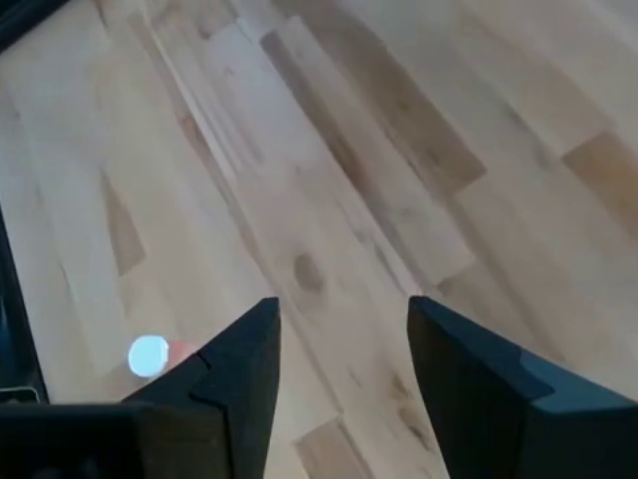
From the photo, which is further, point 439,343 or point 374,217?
point 374,217

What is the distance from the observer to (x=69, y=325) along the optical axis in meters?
0.376

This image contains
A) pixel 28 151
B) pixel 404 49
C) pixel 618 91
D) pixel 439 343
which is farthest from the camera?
pixel 28 151

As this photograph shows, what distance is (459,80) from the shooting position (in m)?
0.343

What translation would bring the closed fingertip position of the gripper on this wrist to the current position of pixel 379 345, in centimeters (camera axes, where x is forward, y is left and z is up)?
(19.6, -3.4, -5.6)

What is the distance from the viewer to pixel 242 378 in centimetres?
6.6

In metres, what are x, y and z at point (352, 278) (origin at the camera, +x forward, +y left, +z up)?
(0.322, -0.025, -0.029)

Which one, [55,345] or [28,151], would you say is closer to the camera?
[55,345]

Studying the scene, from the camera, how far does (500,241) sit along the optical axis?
303 mm

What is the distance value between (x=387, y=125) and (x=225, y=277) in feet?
0.590

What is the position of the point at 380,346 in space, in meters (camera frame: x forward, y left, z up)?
(0.304, -0.043, -0.076)

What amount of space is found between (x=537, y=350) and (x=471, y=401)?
0.782 feet

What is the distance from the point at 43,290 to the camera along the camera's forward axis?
0.394 m

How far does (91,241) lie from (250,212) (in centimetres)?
16.2

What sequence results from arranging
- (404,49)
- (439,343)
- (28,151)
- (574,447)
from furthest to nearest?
(28,151) > (404,49) > (439,343) > (574,447)

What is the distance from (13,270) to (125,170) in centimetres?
14.8

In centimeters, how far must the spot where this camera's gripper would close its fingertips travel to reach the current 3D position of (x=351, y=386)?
21.1

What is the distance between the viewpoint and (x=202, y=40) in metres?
0.426

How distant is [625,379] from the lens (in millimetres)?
263

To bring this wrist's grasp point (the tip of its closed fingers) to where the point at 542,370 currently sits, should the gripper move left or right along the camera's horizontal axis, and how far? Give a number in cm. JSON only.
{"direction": "right", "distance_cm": 2.7}

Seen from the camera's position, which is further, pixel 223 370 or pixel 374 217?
pixel 374 217

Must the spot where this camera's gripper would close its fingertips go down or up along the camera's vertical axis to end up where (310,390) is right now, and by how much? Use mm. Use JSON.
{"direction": "down", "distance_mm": 90}

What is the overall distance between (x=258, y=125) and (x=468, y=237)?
20.2 cm

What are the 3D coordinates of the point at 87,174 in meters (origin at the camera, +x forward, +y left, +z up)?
(0.419, 0.230, 0.064)

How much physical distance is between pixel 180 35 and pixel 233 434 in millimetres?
463

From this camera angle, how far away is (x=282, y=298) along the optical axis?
0.332m

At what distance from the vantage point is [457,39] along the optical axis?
0.353m
